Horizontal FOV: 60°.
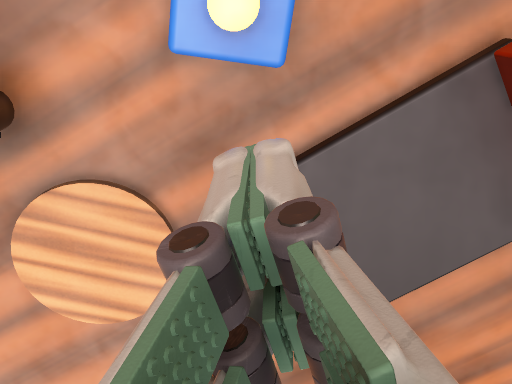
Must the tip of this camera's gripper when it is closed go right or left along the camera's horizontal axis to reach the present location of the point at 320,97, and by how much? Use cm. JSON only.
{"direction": "right", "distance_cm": 3.1}

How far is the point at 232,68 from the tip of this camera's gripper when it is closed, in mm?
132

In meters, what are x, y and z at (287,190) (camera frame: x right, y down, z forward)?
(0.008, 0.000, 0.105)

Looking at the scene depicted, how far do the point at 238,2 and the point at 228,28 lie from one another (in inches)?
0.44

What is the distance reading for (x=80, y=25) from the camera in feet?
0.74

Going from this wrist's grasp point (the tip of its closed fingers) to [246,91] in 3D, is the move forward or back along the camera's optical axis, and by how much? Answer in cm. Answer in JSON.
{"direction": "forward", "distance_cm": 10.8}

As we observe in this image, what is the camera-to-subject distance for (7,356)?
30.3 cm

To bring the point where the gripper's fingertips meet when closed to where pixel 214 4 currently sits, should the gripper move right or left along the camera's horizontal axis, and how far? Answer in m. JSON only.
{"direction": "left", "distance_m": 0.022}

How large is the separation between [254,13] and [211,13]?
1.8 cm

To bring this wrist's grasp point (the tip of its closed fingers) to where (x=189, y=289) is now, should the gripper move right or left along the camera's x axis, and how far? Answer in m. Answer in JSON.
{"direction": "left", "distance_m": 0.018}

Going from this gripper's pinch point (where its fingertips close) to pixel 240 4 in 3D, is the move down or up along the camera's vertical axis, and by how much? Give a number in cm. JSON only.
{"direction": "up", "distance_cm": 9.1}

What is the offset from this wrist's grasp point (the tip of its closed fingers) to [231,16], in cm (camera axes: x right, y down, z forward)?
(-1.5, -8.7, 4.8)

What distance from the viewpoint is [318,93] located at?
24.6 cm

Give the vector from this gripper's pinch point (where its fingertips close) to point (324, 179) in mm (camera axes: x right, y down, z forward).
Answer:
(35, -21, 118)

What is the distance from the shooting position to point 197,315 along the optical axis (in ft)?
0.28

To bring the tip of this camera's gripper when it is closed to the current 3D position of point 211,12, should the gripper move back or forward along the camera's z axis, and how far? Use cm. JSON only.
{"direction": "forward", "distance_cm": 4.8}

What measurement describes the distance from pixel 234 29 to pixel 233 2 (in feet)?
0.04

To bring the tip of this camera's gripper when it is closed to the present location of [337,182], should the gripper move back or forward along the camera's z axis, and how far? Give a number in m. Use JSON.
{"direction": "forward", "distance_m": 0.119}

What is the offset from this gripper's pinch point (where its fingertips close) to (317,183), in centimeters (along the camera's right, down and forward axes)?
(3.1, -1.9, 11.9)

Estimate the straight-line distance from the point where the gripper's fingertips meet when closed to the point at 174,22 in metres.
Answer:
0.12
